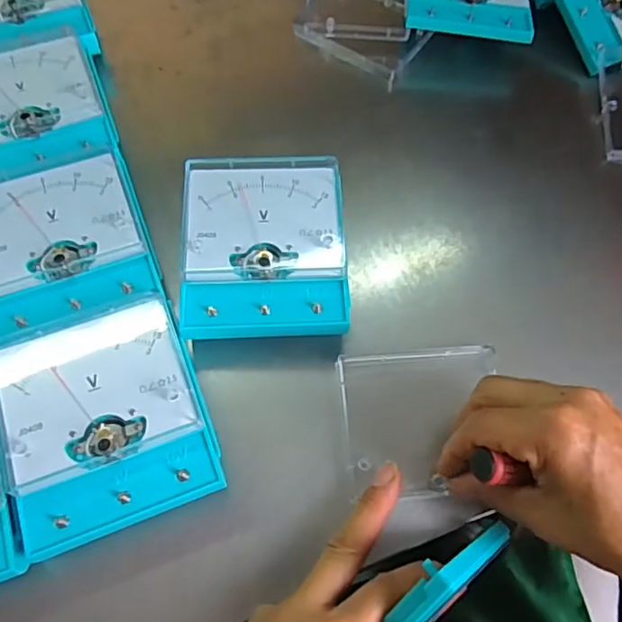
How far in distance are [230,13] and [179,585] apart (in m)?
0.43

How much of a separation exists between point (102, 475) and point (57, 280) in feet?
0.39

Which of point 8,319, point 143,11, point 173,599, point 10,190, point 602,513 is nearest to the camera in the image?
point 602,513

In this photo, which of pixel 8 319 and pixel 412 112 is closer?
pixel 8 319

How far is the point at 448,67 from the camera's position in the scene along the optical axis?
0.47 m

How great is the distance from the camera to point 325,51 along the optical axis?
461 mm

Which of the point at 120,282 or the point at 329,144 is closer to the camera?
the point at 120,282

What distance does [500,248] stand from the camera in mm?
387

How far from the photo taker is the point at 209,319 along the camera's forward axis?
1.065ft

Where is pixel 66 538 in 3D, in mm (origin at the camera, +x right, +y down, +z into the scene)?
(-120, 111, 278)

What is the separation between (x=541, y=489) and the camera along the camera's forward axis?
0.25 meters

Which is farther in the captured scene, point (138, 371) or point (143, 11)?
point (143, 11)

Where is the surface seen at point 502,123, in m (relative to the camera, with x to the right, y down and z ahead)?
(0.150, -0.147, 0.443)

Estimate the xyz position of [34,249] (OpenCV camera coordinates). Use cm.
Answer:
(-16.4, -3.7, 33.7)

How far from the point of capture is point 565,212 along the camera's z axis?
0.41m

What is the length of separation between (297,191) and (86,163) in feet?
0.45

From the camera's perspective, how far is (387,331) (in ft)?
1.18

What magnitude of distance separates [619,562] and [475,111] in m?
0.34

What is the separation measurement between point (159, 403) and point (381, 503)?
0.419 feet

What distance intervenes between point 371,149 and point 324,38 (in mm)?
109

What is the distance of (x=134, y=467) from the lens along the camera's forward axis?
289 mm

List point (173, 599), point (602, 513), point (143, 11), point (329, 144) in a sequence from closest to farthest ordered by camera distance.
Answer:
point (602, 513) < point (173, 599) < point (329, 144) < point (143, 11)

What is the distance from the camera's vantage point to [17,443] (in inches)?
11.27
